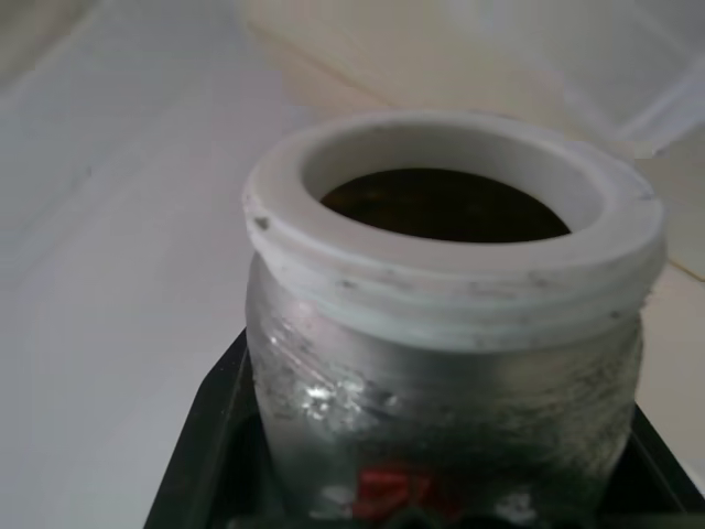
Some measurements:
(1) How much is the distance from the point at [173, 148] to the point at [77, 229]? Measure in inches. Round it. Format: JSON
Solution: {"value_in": 9}
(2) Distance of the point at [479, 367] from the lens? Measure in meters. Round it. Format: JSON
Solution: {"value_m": 0.06}
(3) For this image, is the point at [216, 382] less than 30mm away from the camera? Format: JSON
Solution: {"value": false}
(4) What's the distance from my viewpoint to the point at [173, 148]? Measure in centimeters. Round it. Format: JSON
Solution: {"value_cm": 82}
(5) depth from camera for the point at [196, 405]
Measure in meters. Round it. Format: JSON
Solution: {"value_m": 0.06}
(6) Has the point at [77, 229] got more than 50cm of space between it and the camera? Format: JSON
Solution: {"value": true}
